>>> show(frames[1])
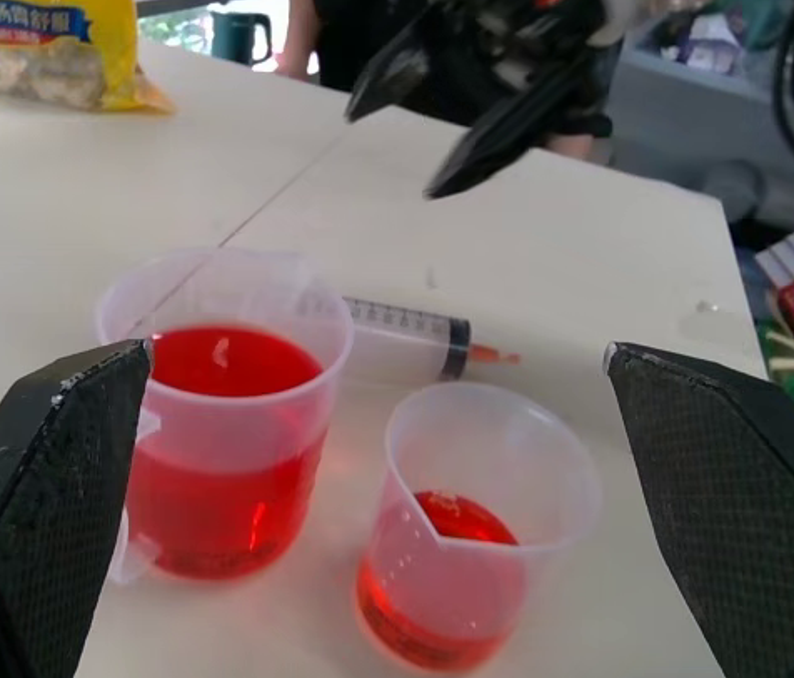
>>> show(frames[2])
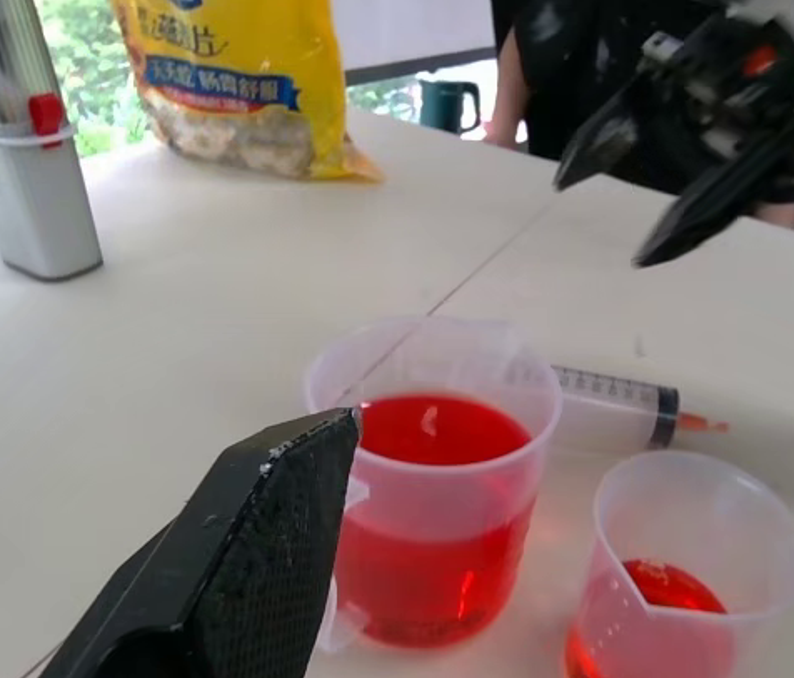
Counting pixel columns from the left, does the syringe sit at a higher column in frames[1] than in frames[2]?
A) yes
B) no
B)

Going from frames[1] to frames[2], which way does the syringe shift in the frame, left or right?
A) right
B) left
A)

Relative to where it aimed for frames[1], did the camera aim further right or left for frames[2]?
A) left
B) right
A)

